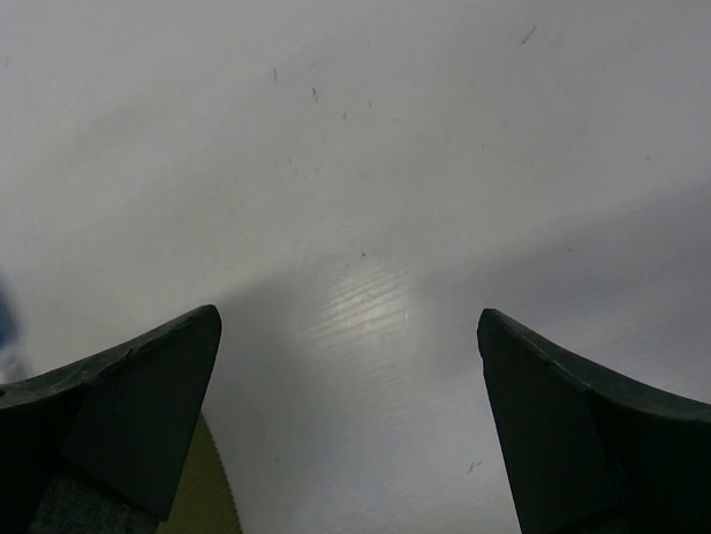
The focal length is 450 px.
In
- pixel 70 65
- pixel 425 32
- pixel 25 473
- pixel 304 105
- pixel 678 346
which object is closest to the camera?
pixel 25 473

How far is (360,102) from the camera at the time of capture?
0.311 metres

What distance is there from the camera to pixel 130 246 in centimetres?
36.5

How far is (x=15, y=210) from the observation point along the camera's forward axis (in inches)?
15.81

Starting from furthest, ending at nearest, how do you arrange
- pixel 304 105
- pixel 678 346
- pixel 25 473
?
pixel 304 105, pixel 678 346, pixel 25 473

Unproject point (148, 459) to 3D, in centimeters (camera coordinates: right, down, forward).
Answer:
(-4.8, 4.4, 10.5)

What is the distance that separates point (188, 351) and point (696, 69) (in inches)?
12.10

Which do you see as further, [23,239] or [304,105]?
[23,239]

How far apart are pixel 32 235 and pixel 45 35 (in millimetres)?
176

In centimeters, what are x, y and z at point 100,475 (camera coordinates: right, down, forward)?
(-4.9, 4.0, 8.7)

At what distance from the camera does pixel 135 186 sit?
36.5 centimetres

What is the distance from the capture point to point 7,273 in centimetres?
40.3

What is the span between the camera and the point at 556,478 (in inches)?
3.49

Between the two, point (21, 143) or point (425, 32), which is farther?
point (21, 143)

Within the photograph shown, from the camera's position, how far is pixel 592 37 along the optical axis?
26.9 cm

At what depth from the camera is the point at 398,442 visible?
0.993 feet

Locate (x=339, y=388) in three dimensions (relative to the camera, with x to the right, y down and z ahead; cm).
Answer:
(-1.1, 8.4, 31.5)

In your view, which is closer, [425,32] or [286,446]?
[425,32]

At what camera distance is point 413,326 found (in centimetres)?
30.0

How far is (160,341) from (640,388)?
10.4cm

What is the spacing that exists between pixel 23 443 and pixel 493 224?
0.263m

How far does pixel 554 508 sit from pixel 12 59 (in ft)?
1.723

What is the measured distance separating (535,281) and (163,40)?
336 mm
